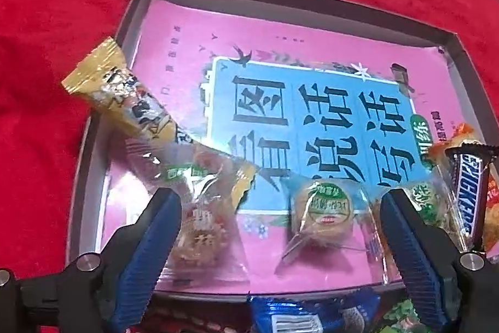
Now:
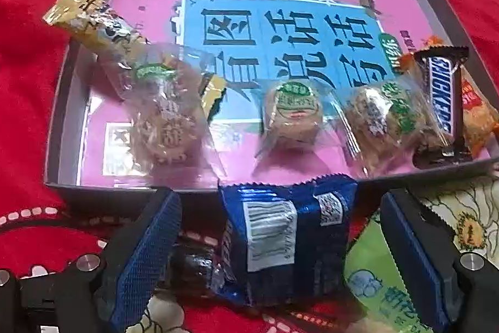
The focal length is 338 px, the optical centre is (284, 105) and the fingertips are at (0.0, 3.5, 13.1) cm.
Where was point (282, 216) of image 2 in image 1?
out of view
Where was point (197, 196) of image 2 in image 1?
[225, 302]
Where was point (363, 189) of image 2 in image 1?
[384, 299]
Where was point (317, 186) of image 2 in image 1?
[343, 302]
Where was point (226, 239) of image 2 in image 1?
out of view
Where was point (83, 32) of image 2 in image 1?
[107, 107]
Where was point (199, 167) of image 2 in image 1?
[228, 269]
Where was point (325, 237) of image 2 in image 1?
out of view
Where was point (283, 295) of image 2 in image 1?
out of view
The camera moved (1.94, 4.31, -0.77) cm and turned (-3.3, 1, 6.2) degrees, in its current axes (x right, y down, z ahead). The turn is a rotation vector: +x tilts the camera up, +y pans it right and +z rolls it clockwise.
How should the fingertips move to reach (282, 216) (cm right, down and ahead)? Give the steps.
Match in image 1: out of view, so can't triangulate
Depth ≈ 13.4 cm
Right of the camera ≈ -0.1 cm
Down from the camera ≈ 4.6 cm
Offset = (right, down, depth) − fingertips = (-0.1, 4.6, 13.4) − (0.0, 3.5, 13.1) = (-0.1, 1.1, 0.3) cm
Between the fingers? maybe
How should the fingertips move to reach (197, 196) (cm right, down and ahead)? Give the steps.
Match in image 1: (225, 302)
Lens distortion: too large to triangulate
Depth ≈ 14.6 cm
Right of the camera ≈ -3.9 cm
Down from the camera ≈ 4.2 cm
Offset = (right, down, depth) − fingertips = (-3.9, 4.2, 14.6) − (0.0, 3.5, 13.1) = (-3.9, 0.7, 1.5) cm
Between the fingers? maybe
